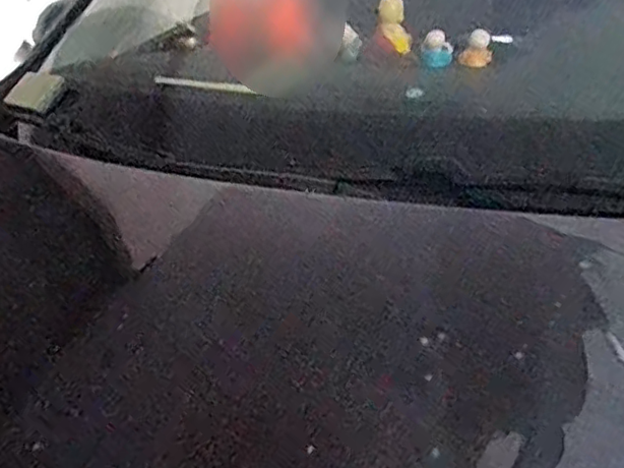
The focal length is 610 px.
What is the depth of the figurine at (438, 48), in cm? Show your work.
Edges: (436, 28), (437, 68)
Real size ≈ 5.4 cm
Size in pixels = √((437 − 436)² + (68 − 28)²) = 40 px
Depth = focal length × real size ÷ size in pixels = 610 × 5.4 ÷ 40 = 82.3 cm
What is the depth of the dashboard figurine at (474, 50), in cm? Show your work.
Edges: (476, 28), (476, 68)
Real size ≈ 5.2 cm
Size in pixels = 68 − 28 = 40 px
Depth = focal length × real size ÷ size in pixels = 610 × 5.2 ÷ 40 = 79.3 cm
